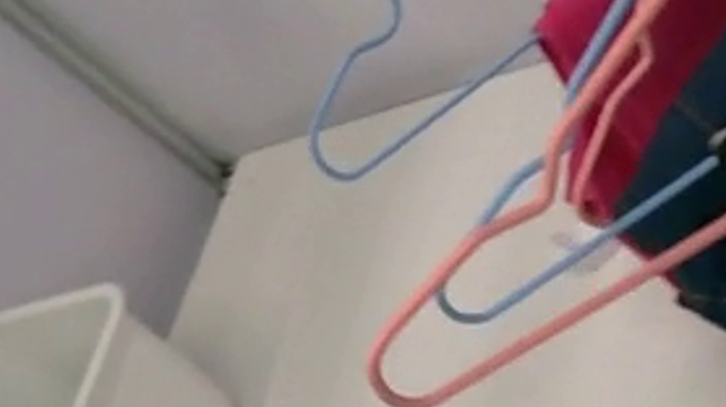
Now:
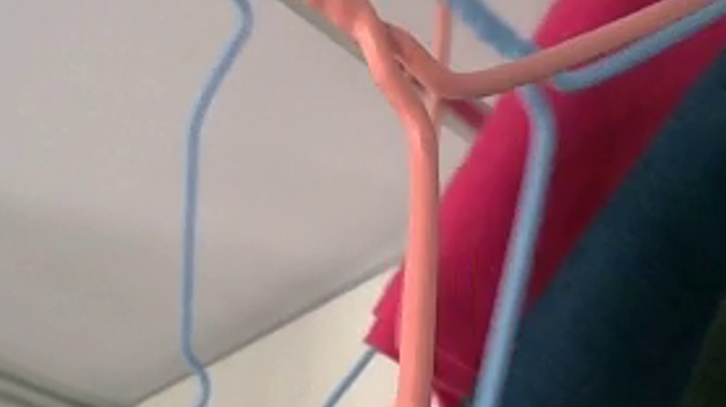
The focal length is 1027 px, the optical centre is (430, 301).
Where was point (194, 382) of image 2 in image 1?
[305, 144]
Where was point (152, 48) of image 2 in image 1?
out of view
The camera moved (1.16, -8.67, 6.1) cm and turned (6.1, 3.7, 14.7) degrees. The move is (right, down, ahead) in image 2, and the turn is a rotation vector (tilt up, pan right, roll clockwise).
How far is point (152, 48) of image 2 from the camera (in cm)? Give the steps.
Same point in image 1: out of view, so can't triangulate
Estimated depth ~ 70.1 cm
